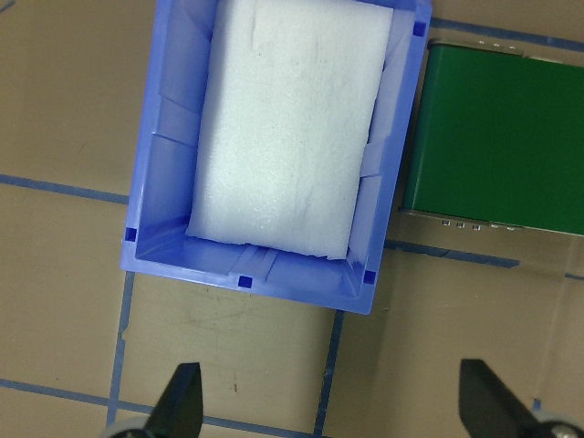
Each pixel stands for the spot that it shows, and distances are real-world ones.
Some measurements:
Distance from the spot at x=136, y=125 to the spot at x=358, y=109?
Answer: ~24 centimetres
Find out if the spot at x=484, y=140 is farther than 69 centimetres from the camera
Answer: nope
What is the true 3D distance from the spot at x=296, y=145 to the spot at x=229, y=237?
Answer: ~12 centimetres
